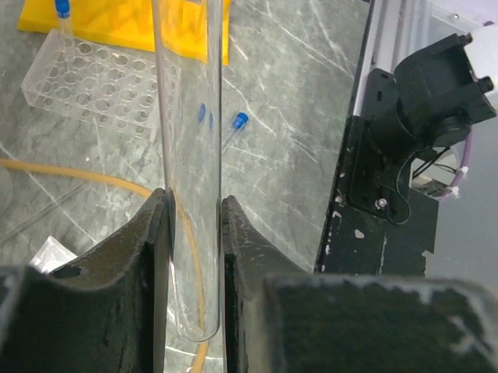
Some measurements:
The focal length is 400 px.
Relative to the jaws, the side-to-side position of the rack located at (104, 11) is 0.124 meters to the left.
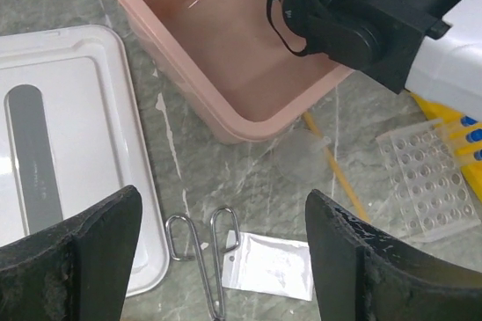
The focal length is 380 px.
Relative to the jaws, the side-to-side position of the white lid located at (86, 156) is 0.150 meters to the left.
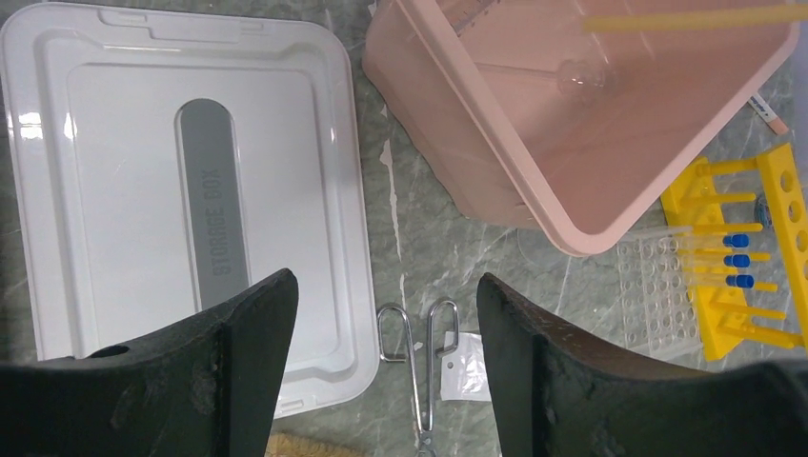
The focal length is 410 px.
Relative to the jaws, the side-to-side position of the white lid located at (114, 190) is 0.179 meters to the left.
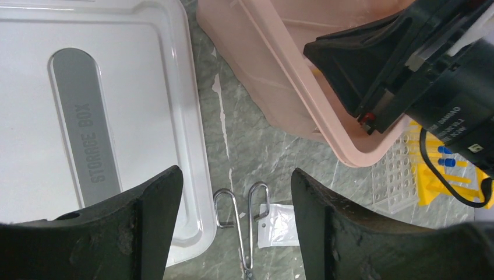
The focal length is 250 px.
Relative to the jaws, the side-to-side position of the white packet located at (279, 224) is 0.051 meters to the right.
